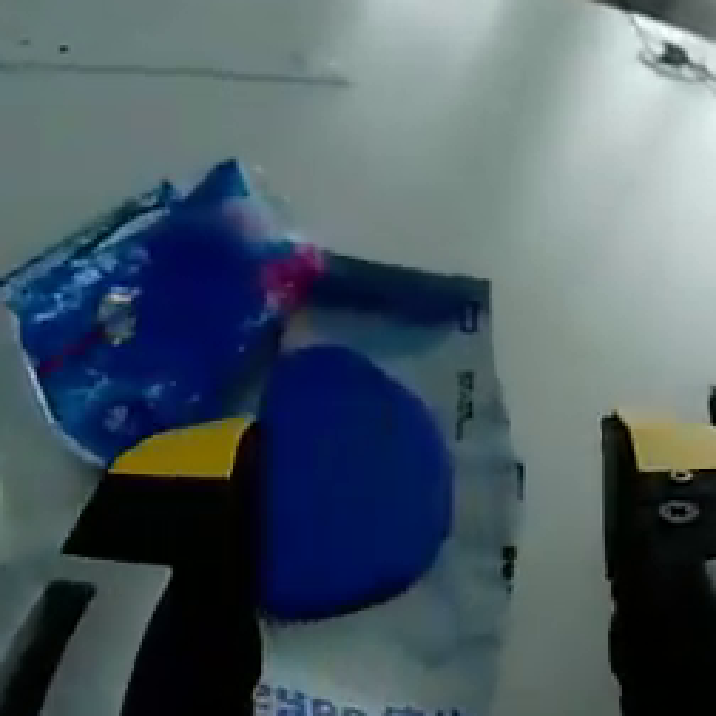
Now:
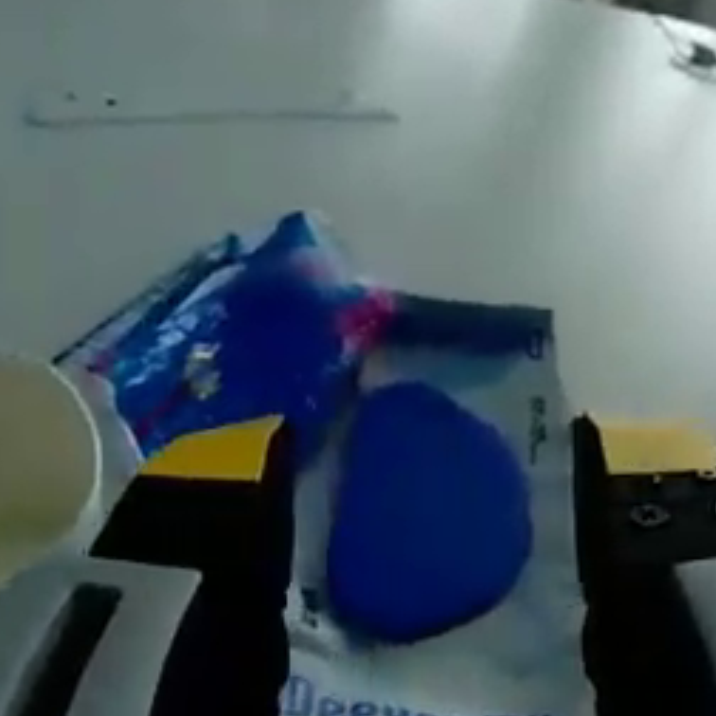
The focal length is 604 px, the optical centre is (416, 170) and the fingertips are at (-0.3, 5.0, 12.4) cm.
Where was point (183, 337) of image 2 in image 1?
[99, 277]
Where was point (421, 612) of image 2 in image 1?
[335, 591]
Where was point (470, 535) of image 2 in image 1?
[390, 513]
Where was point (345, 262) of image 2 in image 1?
[277, 217]
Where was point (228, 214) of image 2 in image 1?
[168, 163]
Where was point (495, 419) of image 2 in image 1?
[422, 391]
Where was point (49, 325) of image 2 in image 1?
out of view
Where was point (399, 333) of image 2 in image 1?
[325, 293]
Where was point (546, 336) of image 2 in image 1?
[483, 309]
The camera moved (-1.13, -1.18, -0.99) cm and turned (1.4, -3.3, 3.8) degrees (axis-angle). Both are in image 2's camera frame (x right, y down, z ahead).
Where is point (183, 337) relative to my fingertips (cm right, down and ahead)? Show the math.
In image 1: (99, 277)
Lens distortion: too large to triangulate
Estimated depth ~ 20.6 cm
Right of the camera ~ -8.7 cm
Down from the camera ~ 6.2 cm
From the fingertips = (right, down, depth) - fingertips = (-8.7, 6.2, 20.6) - (-0.3, 5.0, 12.4) = (-8.4, 1.2, 8.2) cm
Is that point where the fingertips would close? no
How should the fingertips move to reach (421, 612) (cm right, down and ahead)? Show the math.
In image 1: (335, 591)
Lens distortion: too large to triangulate
Estimated depth ~ 15.8 cm
Right of the camera ~ 0.2 cm
Down from the camera ~ 14.4 cm
From the fingertips = (right, down, depth) - fingertips = (0.2, 14.4, 15.8) - (-0.3, 5.0, 12.4) = (0.5, 9.4, 3.4) cm
Is that point where the fingertips would close? no
